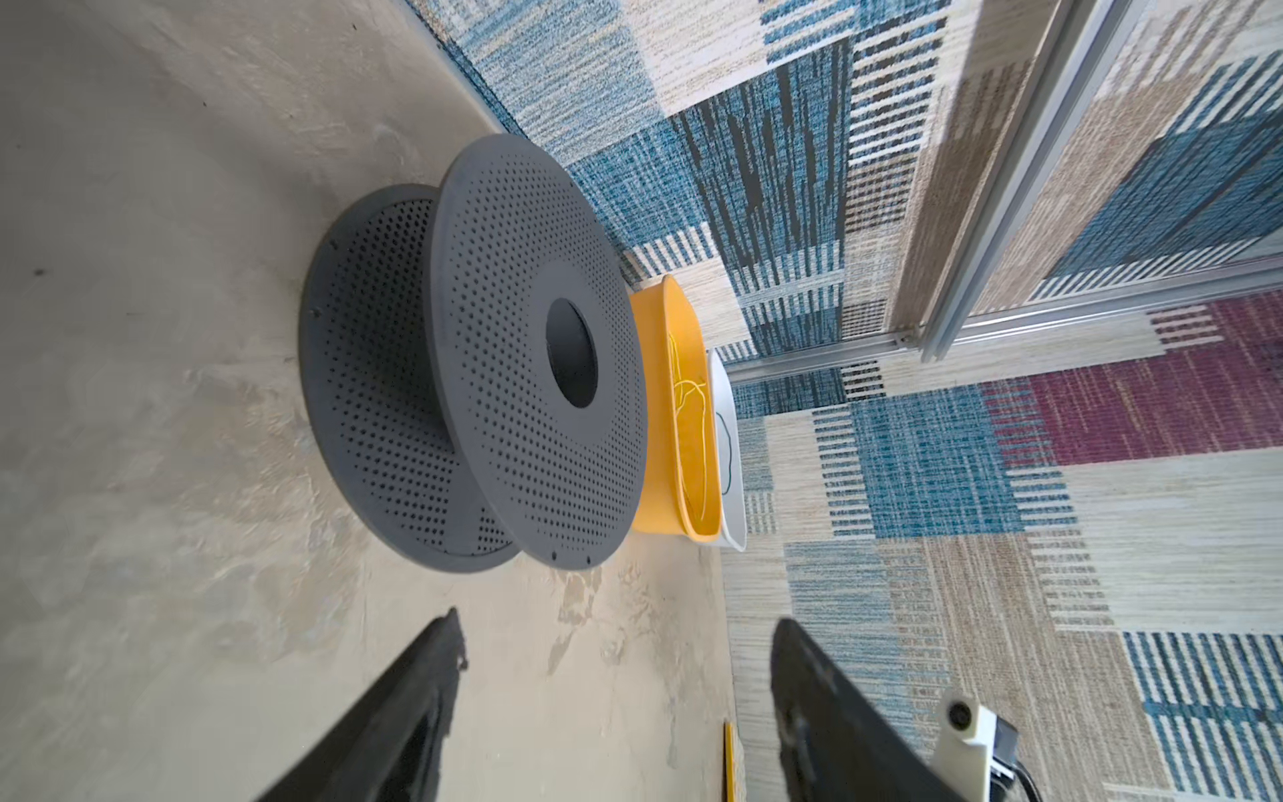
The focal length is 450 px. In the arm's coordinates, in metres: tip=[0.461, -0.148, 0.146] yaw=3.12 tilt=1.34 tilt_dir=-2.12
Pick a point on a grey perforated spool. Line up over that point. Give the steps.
Grey perforated spool: pixel (407, 486)
Where the gripper would land: (240, 658)
Offset right in the picture ≈ 0.043 m
Offset up in the picture ≈ 0.065 m
Picture right, in the arm's axes = (cos(yaw), sin(yaw)) = (cos(3.12), sin(3.12)) = (-1.000, 0.022)
Picture up, in the arm's axes = (-sin(yaw), cos(yaw)) = (-0.022, -1.000)
Move = offset right * picture right + offset up * picture up = 0.043 * (-1.000, 0.022) + 0.065 * (-0.022, -1.000) = (-0.044, -0.064) m
Target = tip + move = (0.461, -0.148) + (-0.044, -0.064) = (0.417, -0.212) m
Distance to move = sqrt((-0.044)^2 + (-0.064)^2) = 0.078 m
Already lined up (within 0.02 m)? 0.078 >= 0.02, so no
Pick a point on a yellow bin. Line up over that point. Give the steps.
Yellow bin: pixel (679, 508)
Where the gripper would land: (240, 658)
Offset right in the picture ≈ 0.262 m
Offset up in the picture ≈ 0.106 m
Picture right, in the arm's axes = (cos(yaw), sin(yaw)) = (cos(3.12), sin(3.12)) = (-1.000, 0.022)
Picture up, in the arm's axes = (-sin(yaw), cos(yaw)) = (-0.022, -1.000)
Move = offset right * picture right + offset up * picture up = 0.262 * (-1.000, 0.022) + 0.106 * (-0.022, -1.000) = (-0.264, -0.100) m
Target = tip + move = (0.461, -0.148) + (-0.264, -0.100) = (0.197, -0.248) m
Distance to move = sqrt((-0.264)^2 + (-0.100)^2) = 0.282 m
Already lined up (within 0.02 m)? 0.282 >= 0.02, so no
